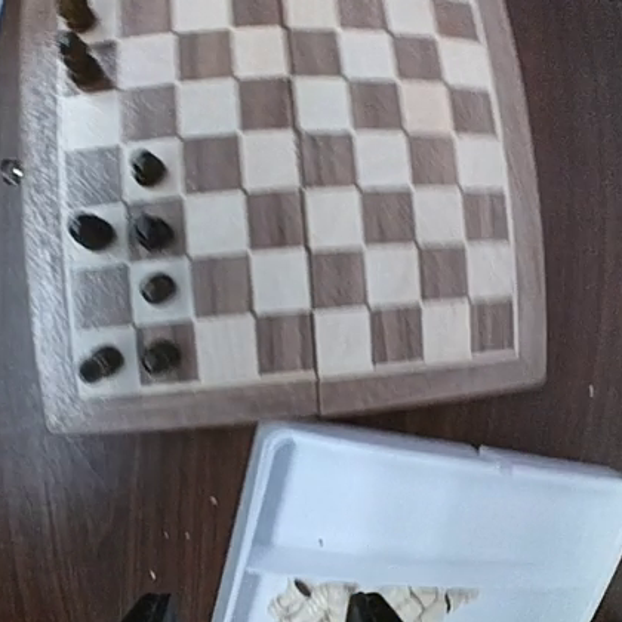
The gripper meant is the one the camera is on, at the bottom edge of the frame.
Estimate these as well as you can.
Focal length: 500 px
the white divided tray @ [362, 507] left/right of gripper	right
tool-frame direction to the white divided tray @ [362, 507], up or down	down
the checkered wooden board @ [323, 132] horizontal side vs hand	right
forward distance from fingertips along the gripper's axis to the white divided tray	6.4 inches
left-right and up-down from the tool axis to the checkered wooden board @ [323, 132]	right: 1.3 inches, up: 3.7 inches
